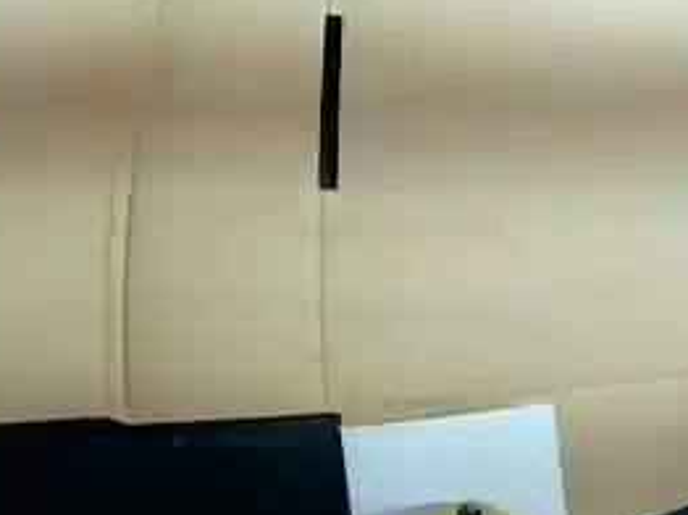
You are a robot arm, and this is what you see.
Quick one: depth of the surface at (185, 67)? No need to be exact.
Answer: roughly 114 mm
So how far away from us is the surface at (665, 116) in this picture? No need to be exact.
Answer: roughly 148 mm
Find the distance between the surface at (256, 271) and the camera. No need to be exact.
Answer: roughly 108 mm
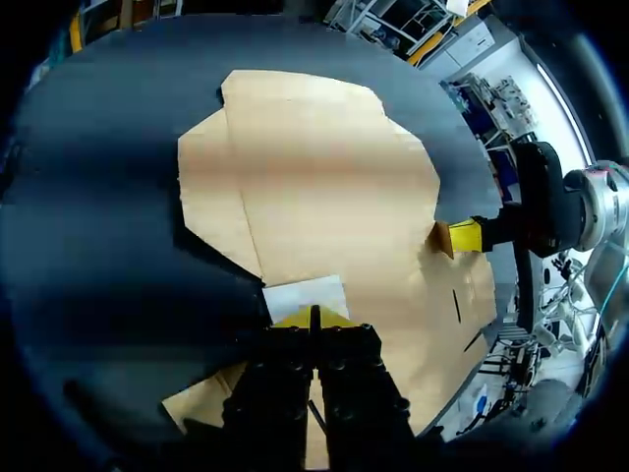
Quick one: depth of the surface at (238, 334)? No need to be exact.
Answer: roughly 101 mm
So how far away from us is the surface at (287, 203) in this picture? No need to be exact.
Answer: roughly 132 mm
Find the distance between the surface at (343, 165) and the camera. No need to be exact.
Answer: roughly 161 mm
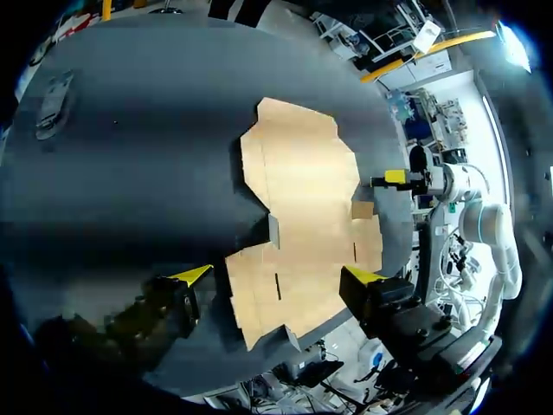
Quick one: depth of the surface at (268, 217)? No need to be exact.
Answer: roughly 244 mm
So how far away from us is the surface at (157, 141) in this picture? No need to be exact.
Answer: roughly 173 mm
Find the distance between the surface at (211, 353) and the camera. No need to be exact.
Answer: roughly 181 mm
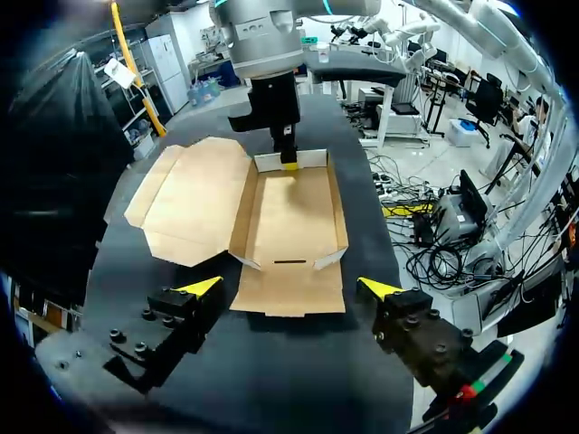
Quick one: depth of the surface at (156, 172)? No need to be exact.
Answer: roughly 263 mm
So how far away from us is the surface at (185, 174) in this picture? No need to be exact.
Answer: roughly 281 mm
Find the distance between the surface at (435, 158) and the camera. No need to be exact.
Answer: roughly 1443 mm
